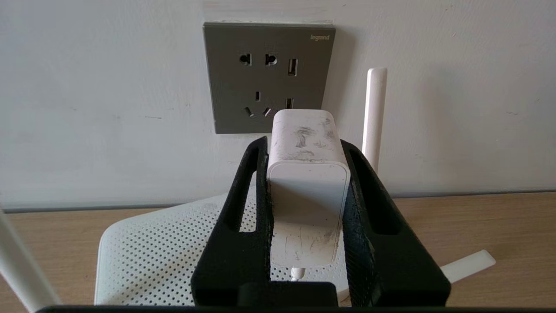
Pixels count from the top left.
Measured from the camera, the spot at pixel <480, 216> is 327 mm away.
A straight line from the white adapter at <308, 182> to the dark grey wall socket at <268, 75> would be 133 mm long.
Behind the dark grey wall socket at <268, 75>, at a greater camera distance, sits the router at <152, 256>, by 38 mm.
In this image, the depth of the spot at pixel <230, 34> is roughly 188 mm.
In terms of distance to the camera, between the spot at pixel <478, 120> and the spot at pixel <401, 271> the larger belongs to the spot at pixel <478, 120>.
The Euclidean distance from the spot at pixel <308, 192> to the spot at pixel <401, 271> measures 40 mm.
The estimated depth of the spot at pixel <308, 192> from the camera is 100 mm.
